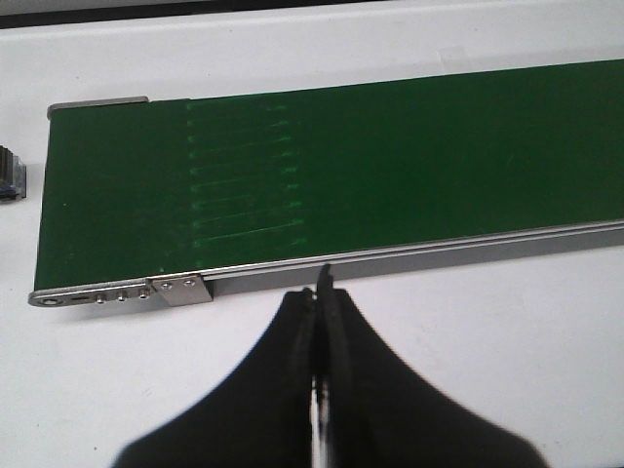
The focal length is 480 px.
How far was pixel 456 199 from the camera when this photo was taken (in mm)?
366

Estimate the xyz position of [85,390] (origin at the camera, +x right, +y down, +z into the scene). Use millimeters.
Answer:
(-172, 134, 364)

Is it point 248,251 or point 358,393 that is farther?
point 248,251

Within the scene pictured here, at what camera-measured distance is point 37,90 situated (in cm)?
47.5

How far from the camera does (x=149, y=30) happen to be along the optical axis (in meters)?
0.513

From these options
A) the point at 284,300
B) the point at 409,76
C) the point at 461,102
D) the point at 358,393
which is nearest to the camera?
the point at 358,393

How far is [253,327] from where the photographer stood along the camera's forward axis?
0.390 m

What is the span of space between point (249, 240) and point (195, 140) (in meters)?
0.096

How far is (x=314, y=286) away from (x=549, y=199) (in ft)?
0.649

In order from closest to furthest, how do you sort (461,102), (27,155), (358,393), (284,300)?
(358,393)
(284,300)
(461,102)
(27,155)

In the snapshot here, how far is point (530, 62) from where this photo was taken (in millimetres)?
522

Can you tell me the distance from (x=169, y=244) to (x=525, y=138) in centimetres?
29.2

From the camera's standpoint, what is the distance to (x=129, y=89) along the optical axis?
48.1 centimetres

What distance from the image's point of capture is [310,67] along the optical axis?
19.85 inches

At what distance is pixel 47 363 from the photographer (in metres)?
0.370

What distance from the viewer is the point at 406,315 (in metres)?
0.399

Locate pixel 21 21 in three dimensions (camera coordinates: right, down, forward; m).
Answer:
(-0.308, -0.202, 0.510)

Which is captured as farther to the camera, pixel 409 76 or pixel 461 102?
pixel 409 76

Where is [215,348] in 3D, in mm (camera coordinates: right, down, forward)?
(-77, 108, 381)

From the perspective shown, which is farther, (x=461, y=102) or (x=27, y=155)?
(x=27, y=155)

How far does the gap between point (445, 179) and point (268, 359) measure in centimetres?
31.8

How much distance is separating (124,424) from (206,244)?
0.485 feet

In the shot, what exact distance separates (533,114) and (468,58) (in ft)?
0.473
